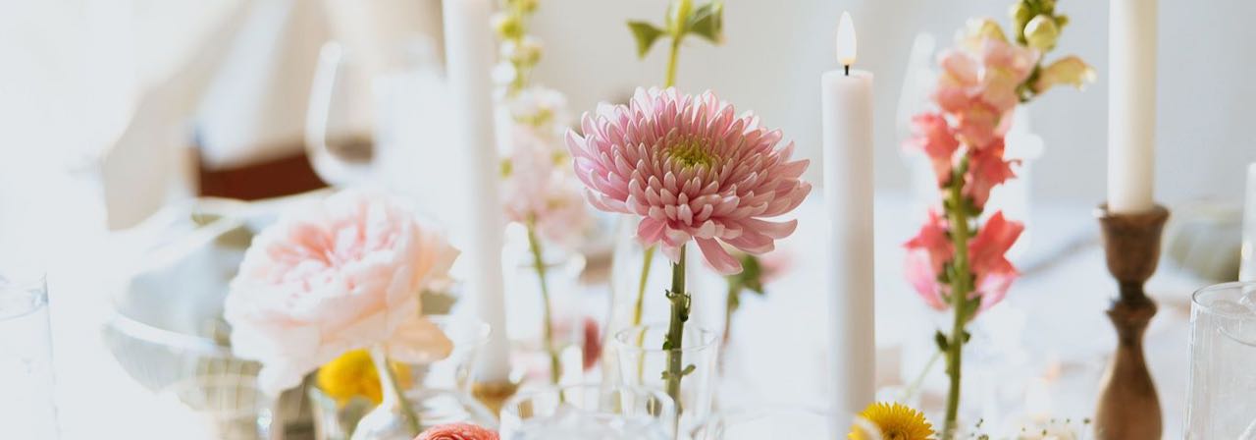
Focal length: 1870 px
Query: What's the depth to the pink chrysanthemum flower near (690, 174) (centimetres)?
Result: 75.8
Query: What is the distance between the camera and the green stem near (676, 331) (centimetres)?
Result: 82.9
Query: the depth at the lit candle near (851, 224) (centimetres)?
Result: 82.6
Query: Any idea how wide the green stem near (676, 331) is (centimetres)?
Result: 0.7
